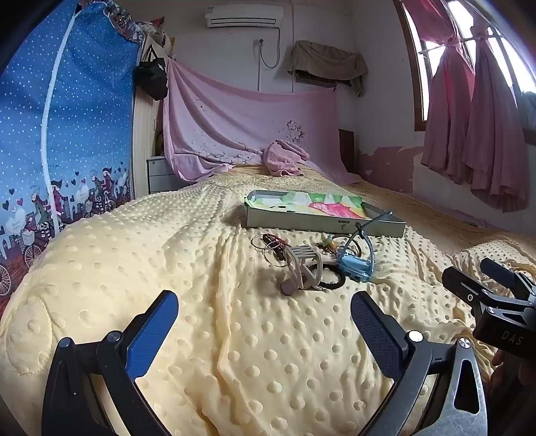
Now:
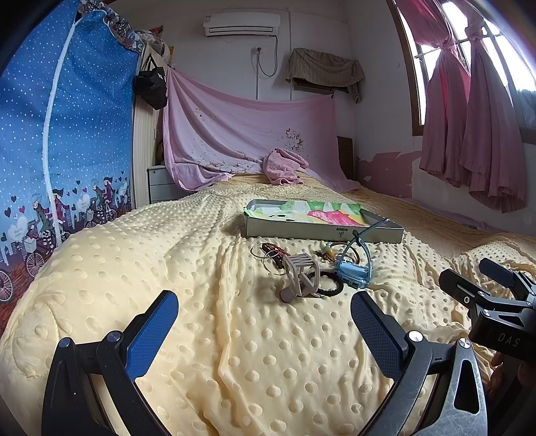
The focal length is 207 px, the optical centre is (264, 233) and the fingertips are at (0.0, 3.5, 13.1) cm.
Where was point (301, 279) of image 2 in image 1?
[303, 271]
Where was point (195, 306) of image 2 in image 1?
[193, 297]
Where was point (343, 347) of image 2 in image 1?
[345, 342]
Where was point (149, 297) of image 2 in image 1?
[146, 290]
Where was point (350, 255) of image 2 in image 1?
[352, 248]
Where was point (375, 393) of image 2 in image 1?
[377, 390]
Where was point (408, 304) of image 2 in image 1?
[411, 299]
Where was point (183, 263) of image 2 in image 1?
[182, 254]
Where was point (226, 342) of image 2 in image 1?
[226, 336]
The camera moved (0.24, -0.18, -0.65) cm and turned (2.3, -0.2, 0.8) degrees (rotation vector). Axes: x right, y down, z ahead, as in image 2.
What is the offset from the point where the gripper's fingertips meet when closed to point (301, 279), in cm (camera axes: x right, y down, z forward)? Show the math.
Match in image 1: (303, 271)
Lens distortion: small
Corrected for the turn = (303, 271) rotated by (-2.3, 0.2, -0.8) degrees = (305, 279)
Shift in x = 305 - 301 = 4 px, too small to triangulate
Depth ≈ 23.3 cm
Right of the camera = (x - centre x) · depth / focal length = (301 - 264) · 23.3 / 207 = 4.2 cm
Down from the camera = (y - centre y) · depth / focal length = (279 - 233) · 23.3 / 207 = 5.2 cm
From the fingertips = (right, down, depth) - fingertips = (4.2, 5.2, 23.3) - (0.0, 3.5, 13.1) = (4.2, 1.7, 10.2) cm
If I closed now, would that point be between the fingertips? no
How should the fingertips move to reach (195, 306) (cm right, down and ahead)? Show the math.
Match in image 1: (193, 297)
Lens distortion: small
Corrected for the turn = (193, 297) rotated by (-2.3, 0.2, -0.8) degrees = (194, 307)
Shift in x = 194 - 195 = -1 px, too small to triangulate
Depth ≈ 20.2 cm
Right of the camera ≈ -7.4 cm
Down from the camera ≈ 7.7 cm
From the fingertips = (right, down, depth) - fingertips = (-7.4, 7.7, 20.2) - (0.0, 3.5, 13.1) = (-7.4, 4.2, 7.1) cm
If I closed now, would that point be between the fingertips? no
